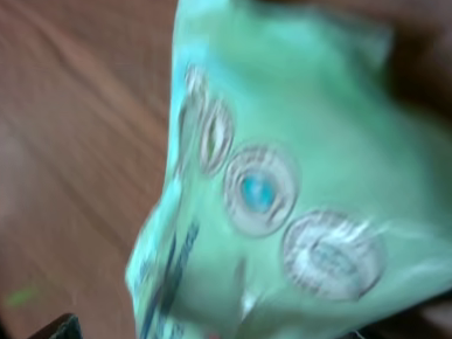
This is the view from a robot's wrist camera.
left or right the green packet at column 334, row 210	right
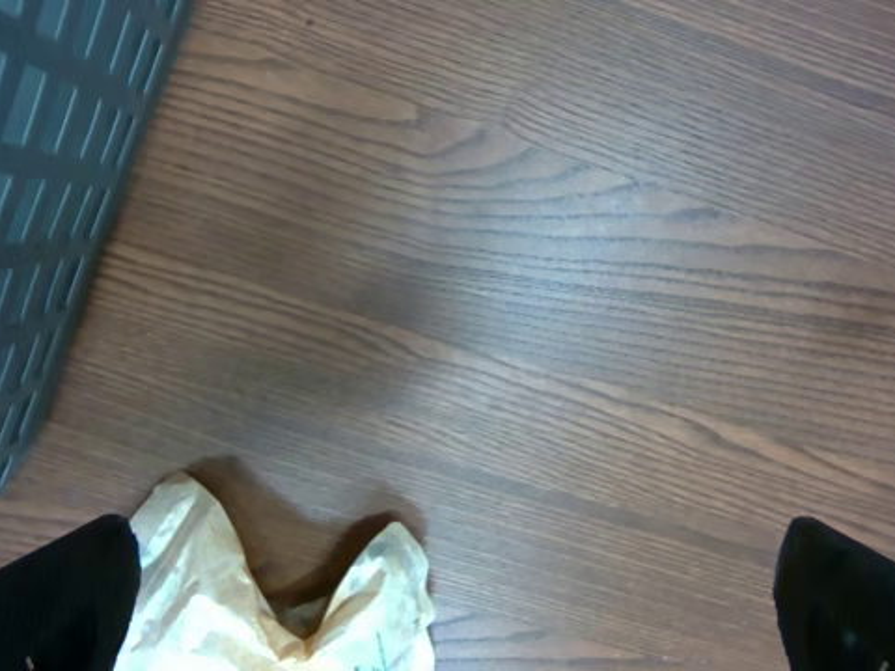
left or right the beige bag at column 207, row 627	left
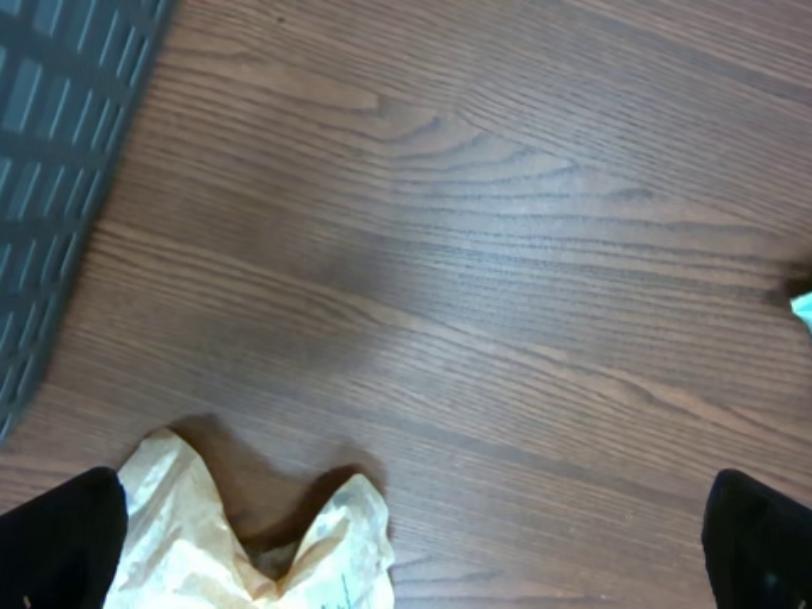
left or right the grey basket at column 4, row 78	left
